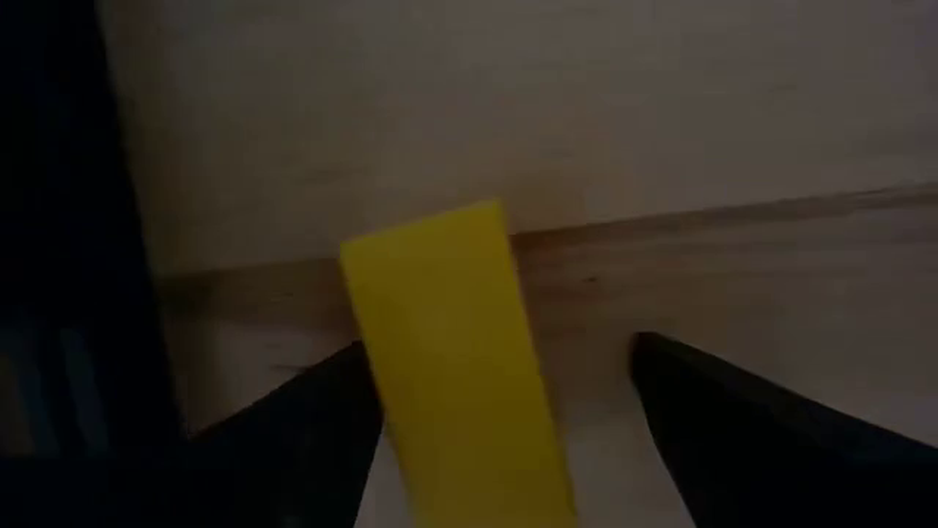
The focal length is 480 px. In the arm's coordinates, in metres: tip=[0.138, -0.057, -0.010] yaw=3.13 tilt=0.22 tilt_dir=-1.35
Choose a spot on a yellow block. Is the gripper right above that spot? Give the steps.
Yellow block: pixel (434, 291)
Going straight down, the gripper lands at: (516, 351)
Error right in the image ≈ -0.015 m
Error up in the image ≈ 0.019 m
Image right, in the arm's axes = (cos(yaw), sin(yaw)) = (cos(3.13), sin(3.13)) = (-1.000, 0.012)
Image up, in the arm's axes = (-sin(yaw), cos(yaw)) = (-0.012, -1.000)
Move = error right × image right + error up × image up = -0.015 × (-1.000, 0.012) + 0.019 × (-0.012, -1.000) = (0.015, -0.019) m
Target = tip + move = (0.138, -0.057) + (0.015, -0.019) = (0.153, -0.076) m
Distance to move = √(0.015² + (-0.019)²) = 0.024 m
Lined up (within 0.02 m)? 0.024 ≥ 0.02, so no
